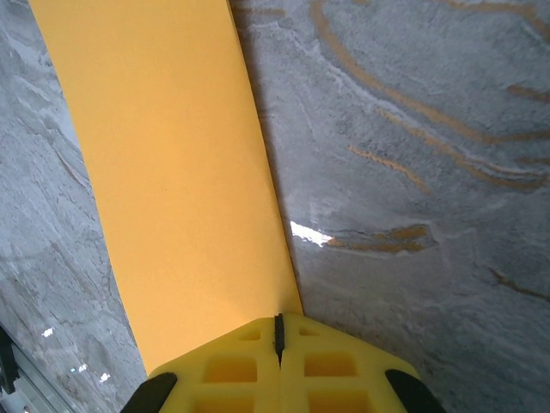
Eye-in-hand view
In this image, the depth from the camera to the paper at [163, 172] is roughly 10.6 centimeters.
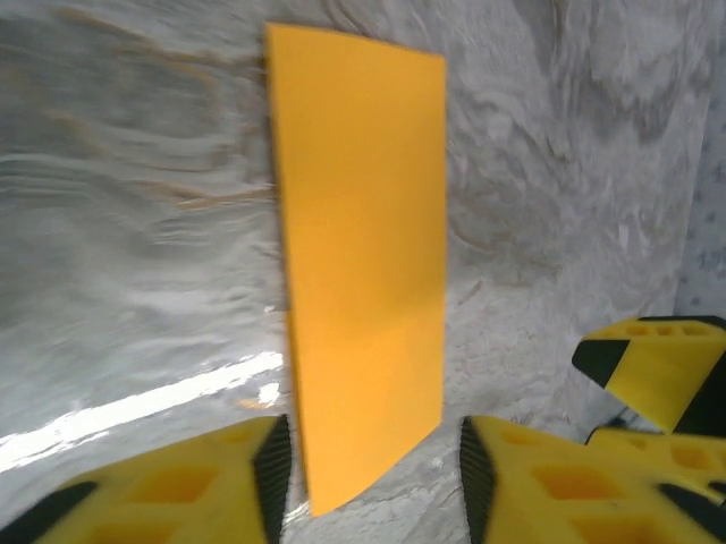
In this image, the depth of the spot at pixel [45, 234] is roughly 11.4 centimeters.
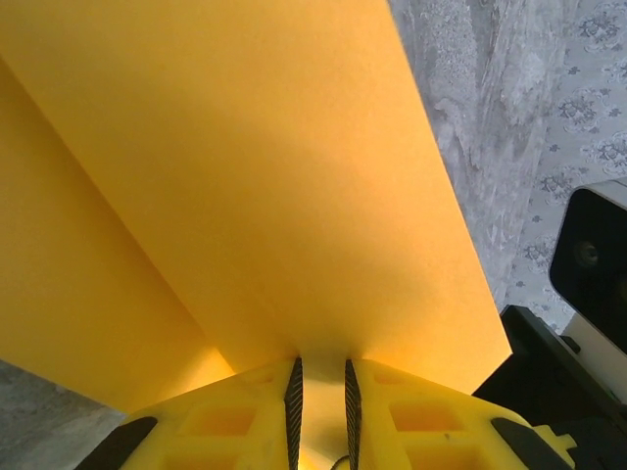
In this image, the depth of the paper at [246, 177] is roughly 6.8 centimeters.
